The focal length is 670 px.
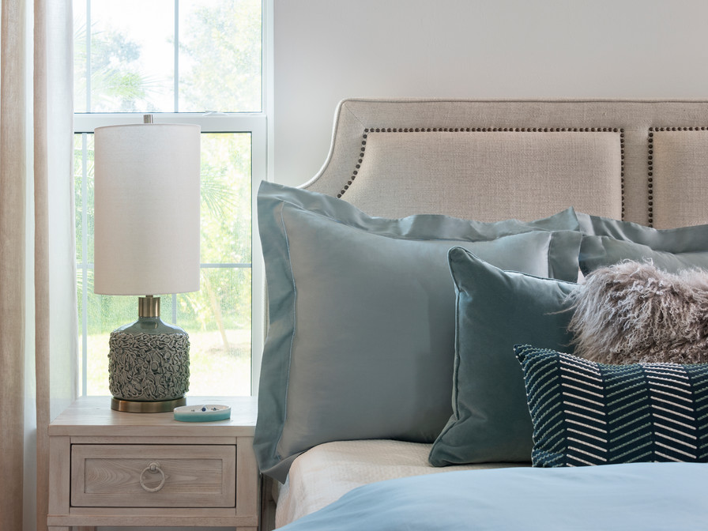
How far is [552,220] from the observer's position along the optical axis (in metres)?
1.68

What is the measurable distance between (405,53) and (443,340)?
1.02 m

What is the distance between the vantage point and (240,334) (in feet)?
6.92

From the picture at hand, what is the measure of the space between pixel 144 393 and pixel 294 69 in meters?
1.05

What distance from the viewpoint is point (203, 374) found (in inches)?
83.5

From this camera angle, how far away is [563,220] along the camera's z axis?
5.47 ft

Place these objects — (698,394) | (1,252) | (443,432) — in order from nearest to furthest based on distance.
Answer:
1. (698,394)
2. (443,432)
3. (1,252)

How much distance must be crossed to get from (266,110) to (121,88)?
467mm

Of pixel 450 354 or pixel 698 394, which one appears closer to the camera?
pixel 698 394

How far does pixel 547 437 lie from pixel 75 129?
1.71m

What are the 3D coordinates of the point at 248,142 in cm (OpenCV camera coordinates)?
(-33, -39, 210)

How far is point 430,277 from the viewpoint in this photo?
145 centimetres

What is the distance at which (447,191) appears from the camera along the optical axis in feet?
6.13

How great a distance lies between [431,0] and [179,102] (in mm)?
839

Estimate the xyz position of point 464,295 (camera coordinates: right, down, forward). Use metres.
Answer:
(0.22, 0.06, 1.32)

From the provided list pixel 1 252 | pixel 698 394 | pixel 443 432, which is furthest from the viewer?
pixel 1 252

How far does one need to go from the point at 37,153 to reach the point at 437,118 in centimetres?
112

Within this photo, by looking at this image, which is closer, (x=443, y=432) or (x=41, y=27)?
(x=443, y=432)

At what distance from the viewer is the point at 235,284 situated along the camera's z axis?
2.10 meters

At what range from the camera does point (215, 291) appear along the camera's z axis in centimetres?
211

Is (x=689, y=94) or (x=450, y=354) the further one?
(x=689, y=94)

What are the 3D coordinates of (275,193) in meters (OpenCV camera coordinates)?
(-0.19, -0.18, 1.64)
